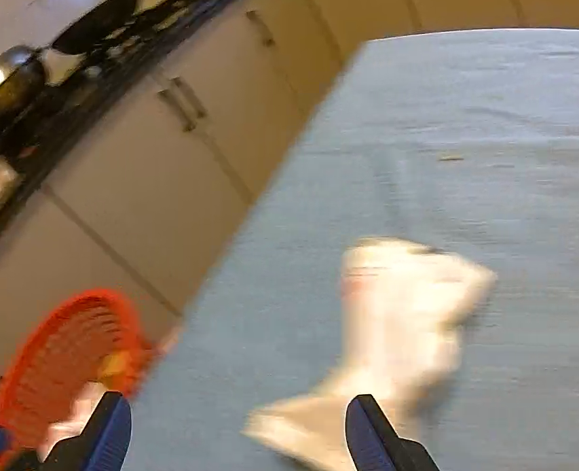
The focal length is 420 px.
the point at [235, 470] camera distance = 19.0 cm.
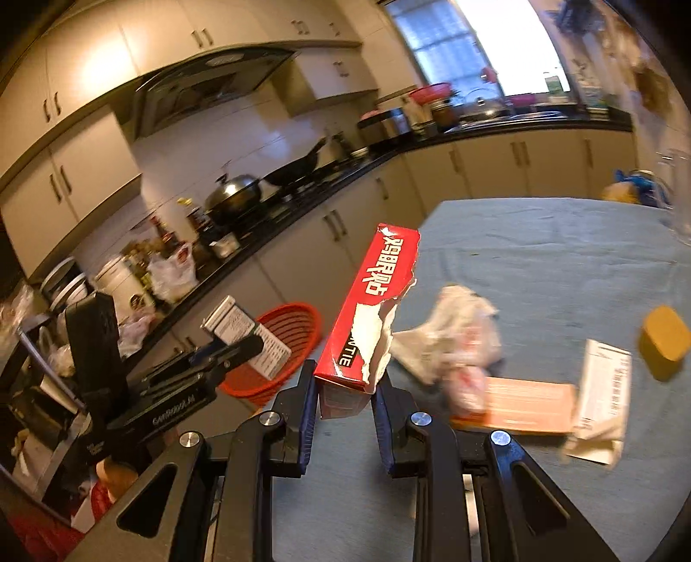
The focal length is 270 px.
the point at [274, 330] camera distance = 52.3 cm.
